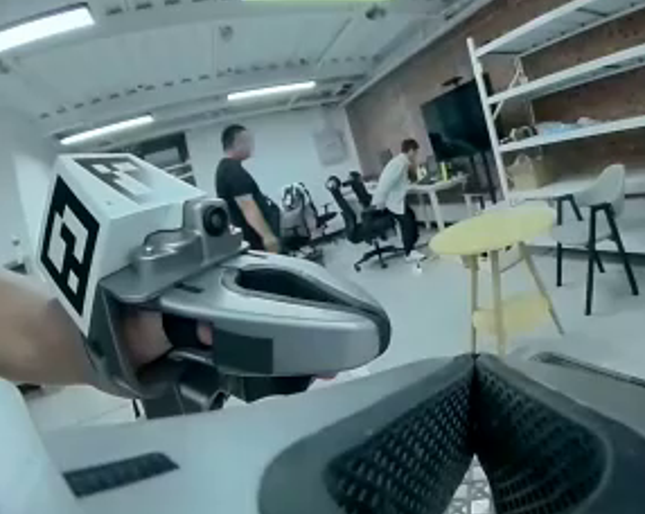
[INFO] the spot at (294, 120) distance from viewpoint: 19.6 feet
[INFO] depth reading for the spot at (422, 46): 11.8 feet
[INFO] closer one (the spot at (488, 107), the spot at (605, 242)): the spot at (605, 242)
